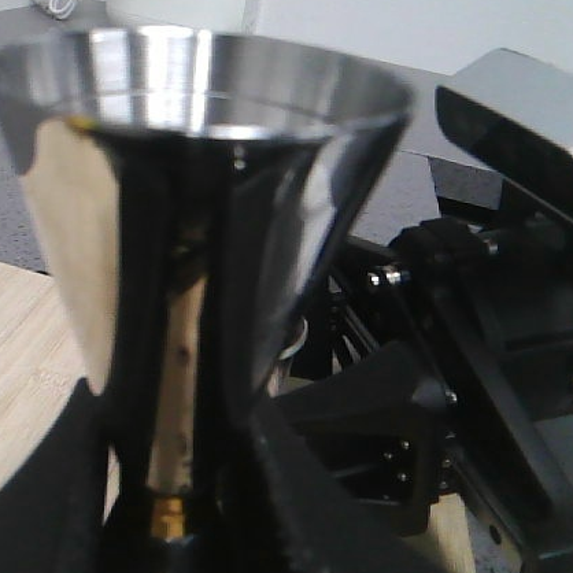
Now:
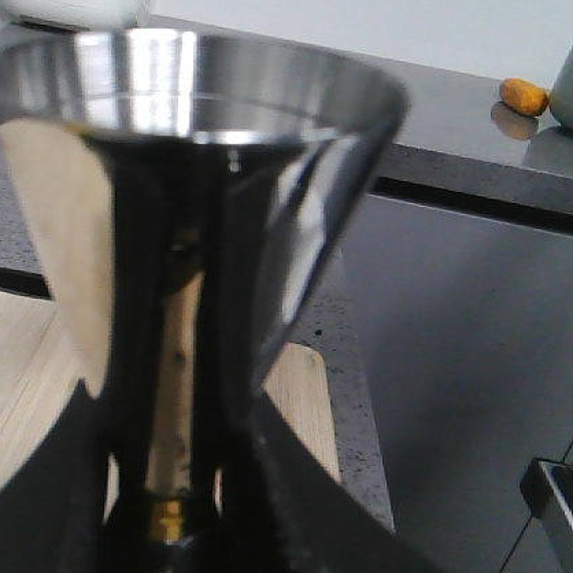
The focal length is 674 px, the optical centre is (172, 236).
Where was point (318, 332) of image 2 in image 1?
hidden
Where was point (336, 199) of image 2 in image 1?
on the gripper
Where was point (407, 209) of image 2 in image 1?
hidden
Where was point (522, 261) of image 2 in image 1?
out of view
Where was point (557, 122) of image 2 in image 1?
out of view
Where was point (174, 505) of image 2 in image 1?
moved
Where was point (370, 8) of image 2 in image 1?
[483, 33]
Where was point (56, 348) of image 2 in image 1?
hidden
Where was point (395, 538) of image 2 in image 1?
on the gripper
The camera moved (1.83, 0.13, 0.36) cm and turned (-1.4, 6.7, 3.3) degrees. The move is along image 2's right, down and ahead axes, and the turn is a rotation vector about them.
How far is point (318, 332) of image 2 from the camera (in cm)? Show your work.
Match in image 1: hidden, so can't triangulate
Estimated depth ≈ 35.0 cm
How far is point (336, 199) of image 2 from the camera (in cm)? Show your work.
Match in image 1: it moves with the camera, so can't triangulate
Estimated depth ≈ 6.7 cm
